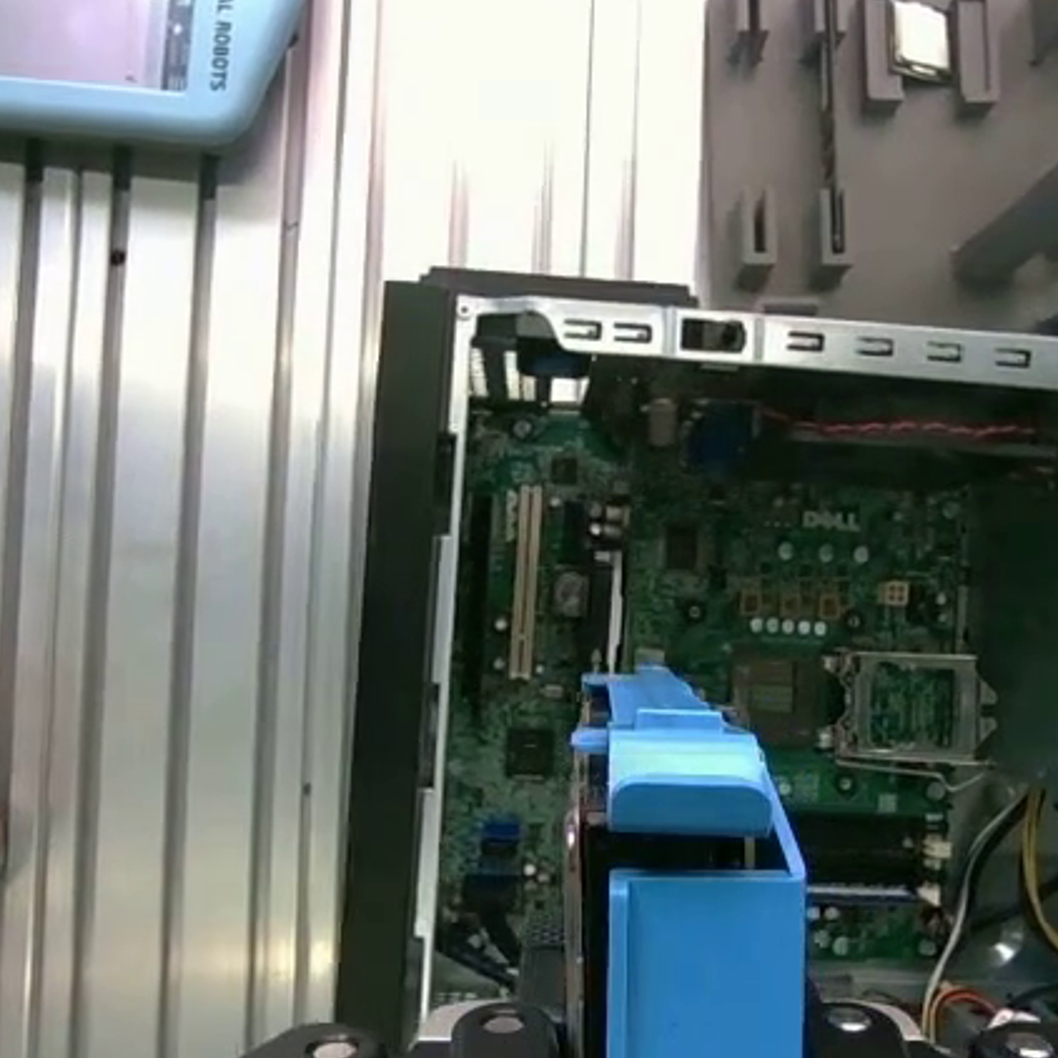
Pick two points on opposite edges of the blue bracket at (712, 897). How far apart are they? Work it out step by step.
True span ≈ 2.1 cm
Opposite edges: (610, 906), (803, 890)
Span in pixels = √((803 − 610)² + (906 − 890)²) = 194 px
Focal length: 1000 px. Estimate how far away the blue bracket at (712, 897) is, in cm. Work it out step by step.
Depth = focal length × true span / span in pixels = 1000 × 2.1 / 194 = 10.8 cm
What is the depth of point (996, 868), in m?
0.468
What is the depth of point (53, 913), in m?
0.453
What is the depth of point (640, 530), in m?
0.457
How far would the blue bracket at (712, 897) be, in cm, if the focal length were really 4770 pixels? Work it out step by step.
Depth = focal length × true span / span in pixels = 4770 × 2.1 / 194 = 51.6 cm
